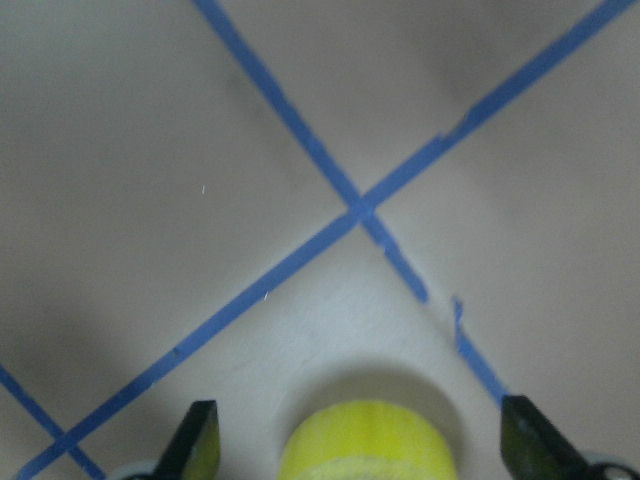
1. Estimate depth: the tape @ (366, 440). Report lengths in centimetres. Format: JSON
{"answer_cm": 24.3}
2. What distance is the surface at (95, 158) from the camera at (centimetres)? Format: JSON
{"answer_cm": 25.1}
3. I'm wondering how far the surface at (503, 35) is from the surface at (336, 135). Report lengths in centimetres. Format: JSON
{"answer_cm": 9.2}
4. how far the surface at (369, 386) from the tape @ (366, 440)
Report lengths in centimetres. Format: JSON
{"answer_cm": 3.5}
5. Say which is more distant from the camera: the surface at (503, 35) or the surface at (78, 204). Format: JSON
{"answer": "surface at (78, 204)"}
